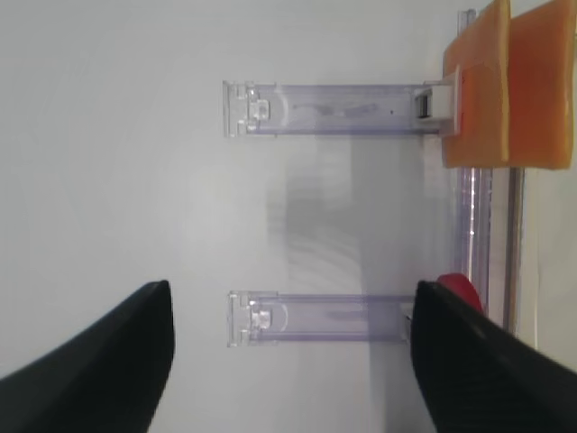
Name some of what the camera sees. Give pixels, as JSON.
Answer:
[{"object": "slices", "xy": [513, 84]}]

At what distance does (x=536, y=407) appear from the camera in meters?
0.064

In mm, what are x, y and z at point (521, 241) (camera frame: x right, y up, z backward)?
(167, -32, -320)

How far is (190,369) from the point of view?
332mm

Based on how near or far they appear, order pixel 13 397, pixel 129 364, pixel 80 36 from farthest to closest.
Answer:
pixel 80 36 > pixel 129 364 > pixel 13 397

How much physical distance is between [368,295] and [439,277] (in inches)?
2.07

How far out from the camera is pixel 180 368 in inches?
13.06

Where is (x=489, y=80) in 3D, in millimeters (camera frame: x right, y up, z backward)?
(104, 60, -231)

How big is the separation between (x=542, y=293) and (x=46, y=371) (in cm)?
33.9

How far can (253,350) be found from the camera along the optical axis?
33.0cm

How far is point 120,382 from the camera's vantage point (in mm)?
88

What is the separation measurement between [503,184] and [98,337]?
301 mm

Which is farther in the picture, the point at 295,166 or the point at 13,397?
the point at 295,166

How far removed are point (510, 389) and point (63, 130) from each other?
328mm

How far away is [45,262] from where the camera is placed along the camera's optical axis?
12.89 inches

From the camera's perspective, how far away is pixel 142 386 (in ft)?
0.324

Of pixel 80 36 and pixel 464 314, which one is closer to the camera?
pixel 464 314

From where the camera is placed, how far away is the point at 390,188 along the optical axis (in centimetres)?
32.0
